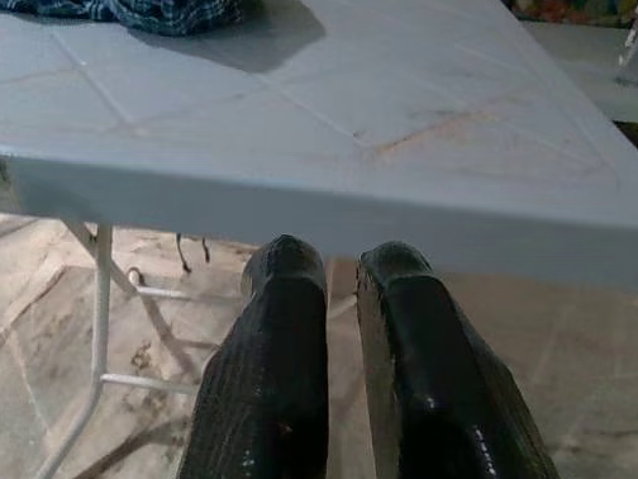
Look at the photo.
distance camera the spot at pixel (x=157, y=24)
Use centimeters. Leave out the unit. 41.1
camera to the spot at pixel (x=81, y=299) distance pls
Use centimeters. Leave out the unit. 116.3
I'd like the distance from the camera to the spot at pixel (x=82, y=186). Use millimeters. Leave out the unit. 257
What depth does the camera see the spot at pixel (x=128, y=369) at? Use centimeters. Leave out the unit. 101.5
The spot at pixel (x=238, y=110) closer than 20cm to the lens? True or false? False.
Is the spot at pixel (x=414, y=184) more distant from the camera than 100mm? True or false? True.
